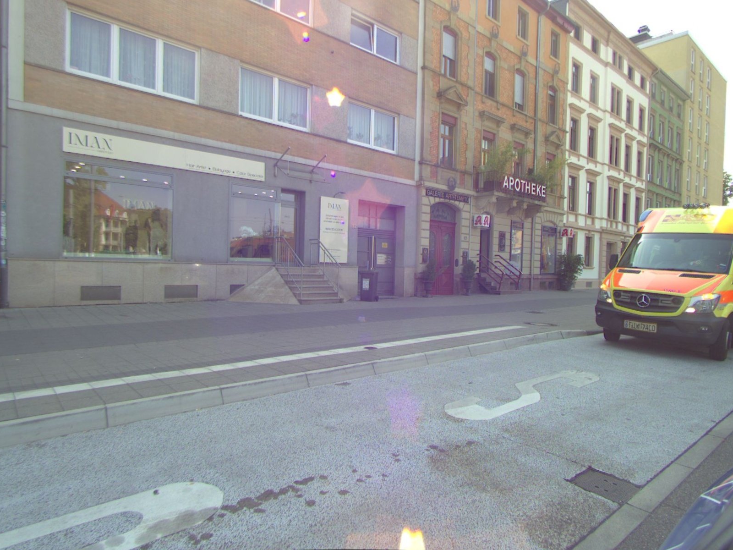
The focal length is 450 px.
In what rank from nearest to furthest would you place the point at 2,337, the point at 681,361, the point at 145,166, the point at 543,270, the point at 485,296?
the point at 2,337 < the point at 681,361 < the point at 145,166 < the point at 485,296 < the point at 543,270

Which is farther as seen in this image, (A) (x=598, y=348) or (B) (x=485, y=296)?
(B) (x=485, y=296)

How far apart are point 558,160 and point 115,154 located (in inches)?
797

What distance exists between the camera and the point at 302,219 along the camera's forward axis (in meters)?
15.3

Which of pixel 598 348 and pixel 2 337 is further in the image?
pixel 598 348

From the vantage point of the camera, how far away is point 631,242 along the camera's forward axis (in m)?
9.40

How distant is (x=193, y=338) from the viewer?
7324mm

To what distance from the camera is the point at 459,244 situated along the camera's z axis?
818 inches

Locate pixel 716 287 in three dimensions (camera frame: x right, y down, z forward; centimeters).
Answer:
(563, 19, 754)

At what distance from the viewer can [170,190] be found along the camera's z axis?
12548 mm

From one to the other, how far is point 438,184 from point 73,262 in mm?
13631

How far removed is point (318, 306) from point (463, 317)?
3878 millimetres

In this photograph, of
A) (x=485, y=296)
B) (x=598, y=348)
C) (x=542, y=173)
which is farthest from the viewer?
(x=542, y=173)

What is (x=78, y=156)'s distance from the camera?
35.4 ft

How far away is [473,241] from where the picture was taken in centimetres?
2147

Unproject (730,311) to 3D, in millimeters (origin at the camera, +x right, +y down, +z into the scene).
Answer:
(5879, 565, 7595)

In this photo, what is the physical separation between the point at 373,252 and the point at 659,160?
1272 inches

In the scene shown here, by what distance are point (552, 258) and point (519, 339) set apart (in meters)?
20.9

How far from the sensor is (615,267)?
29.7 ft

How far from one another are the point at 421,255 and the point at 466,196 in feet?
12.5

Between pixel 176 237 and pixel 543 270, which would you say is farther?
pixel 543 270

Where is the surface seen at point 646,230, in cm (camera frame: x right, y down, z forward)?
(558, -86, 928)

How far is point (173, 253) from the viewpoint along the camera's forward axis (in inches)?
486
